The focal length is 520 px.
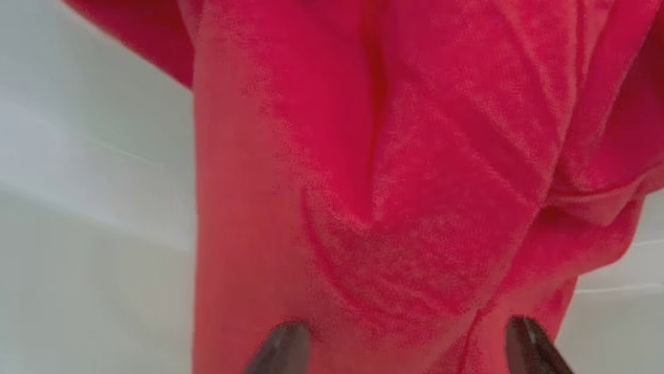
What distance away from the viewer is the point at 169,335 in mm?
186

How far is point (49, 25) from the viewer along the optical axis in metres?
0.12

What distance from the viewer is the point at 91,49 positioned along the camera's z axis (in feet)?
0.42

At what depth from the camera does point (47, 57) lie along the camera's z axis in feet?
0.43

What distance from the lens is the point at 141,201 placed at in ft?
0.48

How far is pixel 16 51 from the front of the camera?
0.423 ft

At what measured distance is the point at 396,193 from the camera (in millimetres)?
89

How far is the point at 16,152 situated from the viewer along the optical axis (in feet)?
0.45

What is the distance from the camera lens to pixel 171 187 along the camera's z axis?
5.94 inches
